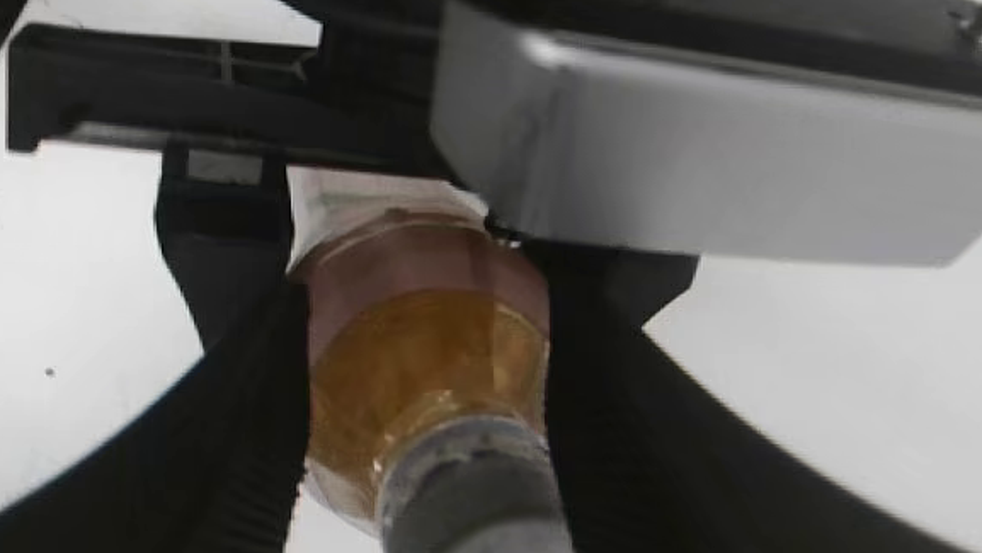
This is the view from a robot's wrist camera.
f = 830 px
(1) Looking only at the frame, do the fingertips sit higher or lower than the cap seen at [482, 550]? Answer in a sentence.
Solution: The fingertips are higher in the frame.
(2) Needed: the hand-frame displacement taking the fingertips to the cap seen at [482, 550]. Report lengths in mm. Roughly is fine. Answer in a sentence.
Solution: 5 millimetres right, 14 millimetres down and 23 millimetres back to get there.
